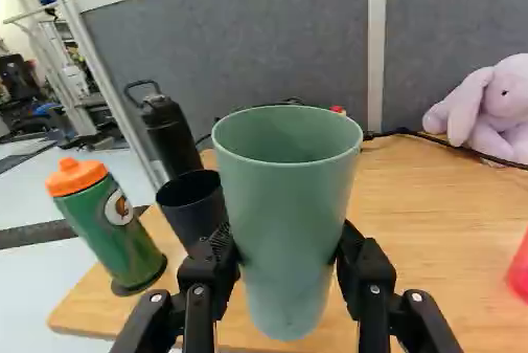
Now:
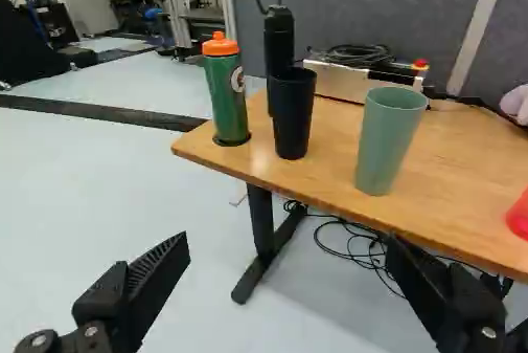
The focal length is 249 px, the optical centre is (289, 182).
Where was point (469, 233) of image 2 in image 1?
[486, 328]
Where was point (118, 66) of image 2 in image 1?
[13, 176]
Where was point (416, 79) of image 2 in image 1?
hidden
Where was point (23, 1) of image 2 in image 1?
out of view
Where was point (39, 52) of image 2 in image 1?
out of view
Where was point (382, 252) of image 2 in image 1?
hidden
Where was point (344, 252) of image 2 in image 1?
hidden
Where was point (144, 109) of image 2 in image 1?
[52, 219]
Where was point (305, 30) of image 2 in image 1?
[207, 101]
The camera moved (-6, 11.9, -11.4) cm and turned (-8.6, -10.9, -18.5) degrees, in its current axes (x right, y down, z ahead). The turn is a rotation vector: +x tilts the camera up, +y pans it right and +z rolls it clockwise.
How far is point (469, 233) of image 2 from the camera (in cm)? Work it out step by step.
Match in image 1: (486, 328)
Lens distortion: small
Corrected for the turn = (486, 328) rotated by (8.6, 10.9, 18.5) degrees = (491, 364)
Shift in y = 364 - 233 = 131 px
Pixels from centre = 364 - 182 = 182 px
Depth = (focal length × move down - pixels from centre × move ahead) / shift = (249 × 11.9 - 182 × (-11.4)) / 131 = (2963.1 - (-2074.8)) / 131 = 5037.9 / 131 = 38.5 cm
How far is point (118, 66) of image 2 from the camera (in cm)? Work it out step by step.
Match in image 1: (13, 176)
Lens distortion: too large to triangulate
Depth ≈ 345.2 cm
